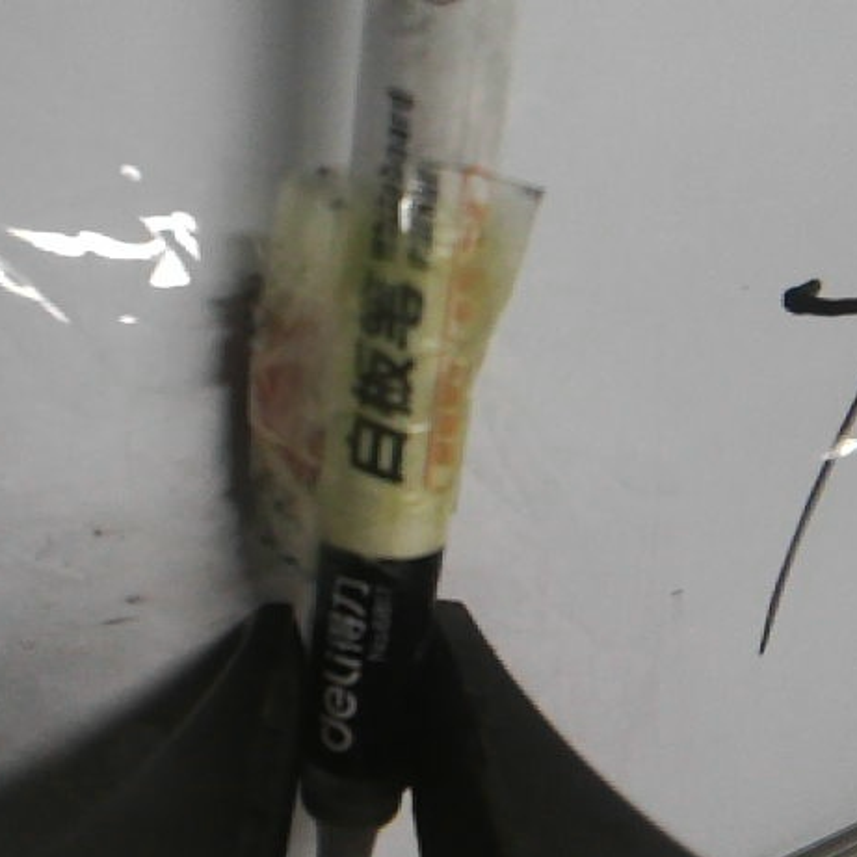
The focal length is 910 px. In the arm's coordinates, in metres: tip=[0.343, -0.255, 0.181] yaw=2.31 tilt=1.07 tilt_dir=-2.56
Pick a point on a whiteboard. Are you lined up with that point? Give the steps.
Whiteboard: pixel (4, 521)
Spot straight below the gripper: (360, 669)
Error right in the picture ~ -0.045 m
Error up in the picture ~ 0.001 m
Picture right, in the arm's axes = (cos(yaw), sin(yaw)) = (cos(2.31), sin(2.31)) = (-0.674, 0.739)
Picture up, in the arm's axes = (-sin(yaw), cos(yaw)) = (-0.739, -0.674)
Move = error right * picture right + error up * picture up = -0.045 * (-0.674, 0.739) + 0.001 * (-0.739, -0.674) = (0.030, -0.034) m
Target = tip + move = (0.343, -0.255) + (0.030, -0.034) = (0.373, -0.289) m
Length of the move = sqrt(0.030**2 + (-0.034)**2) = 0.045 m
Lined up (within 0.02 m)? 0.045 >= 0.02, so no
